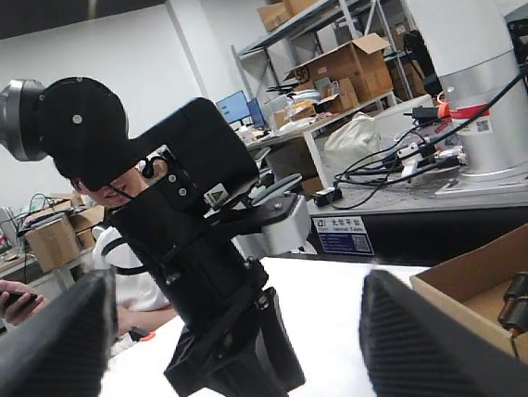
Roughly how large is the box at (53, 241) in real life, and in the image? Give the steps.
True size ≈ 20.9 cm
Endpoints: (44, 223), (64, 263)
Size in pixels = √((64 - 44)² + (263 - 223)²) = 45 px
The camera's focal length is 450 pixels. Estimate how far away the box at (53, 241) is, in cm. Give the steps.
Depth = focal length · true size / size in pixels = 450 · 20.9 / 45 = 209.0 cm
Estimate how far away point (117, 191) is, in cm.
29.2
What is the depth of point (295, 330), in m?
0.553
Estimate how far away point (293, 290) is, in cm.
66.8
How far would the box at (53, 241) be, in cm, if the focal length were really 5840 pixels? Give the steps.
Depth = focal length · true size / size in pixels = 5840 · 20.9 / 45 = 2712.4 cm
